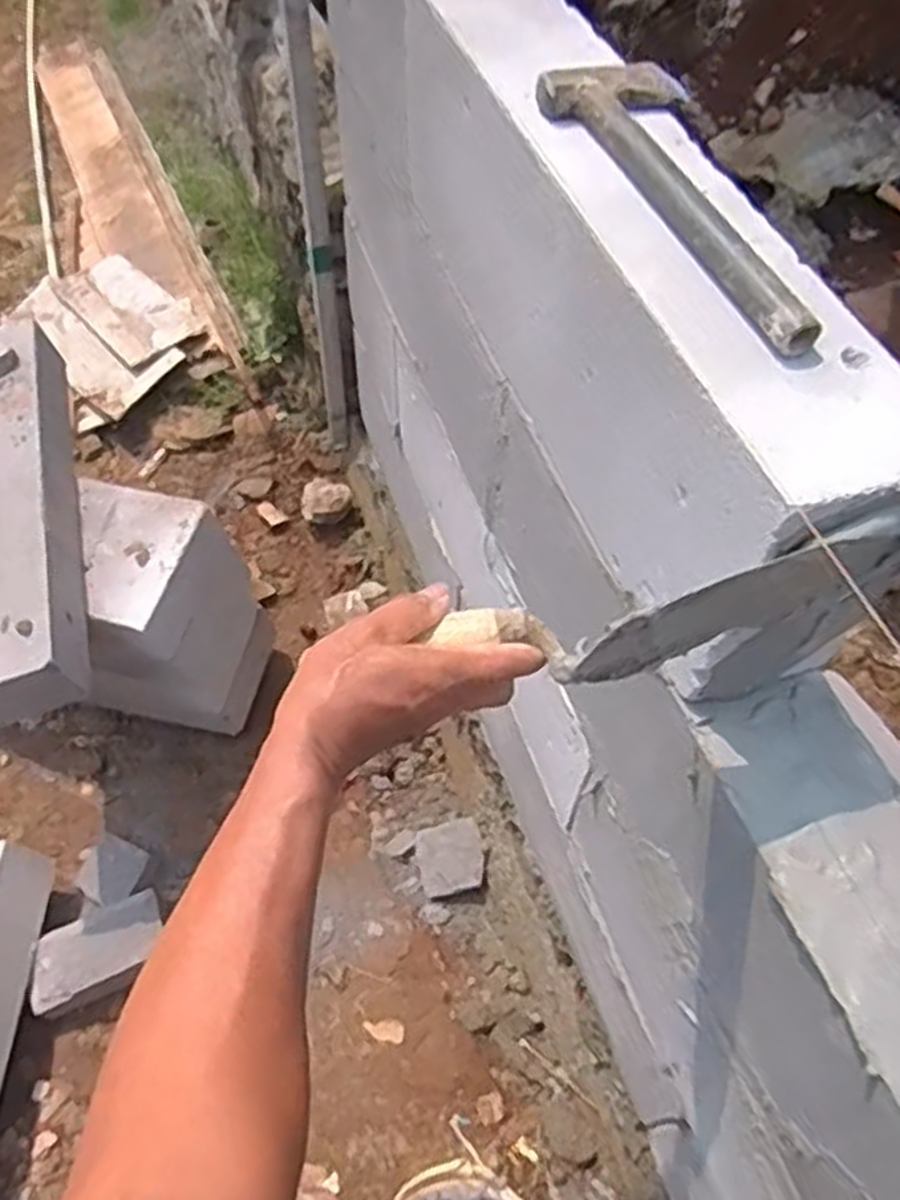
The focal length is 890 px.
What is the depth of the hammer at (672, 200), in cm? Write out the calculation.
Edges: (548, 71), (815, 343)
True span parallel to the image plane ≈ 22.2 cm
Apparent span = √((815 - 548)² + (343 - 71)²) = 381 px
Distance = focal length · true span / apparent span = 890 · 22.2 / 381 = 51.9 cm
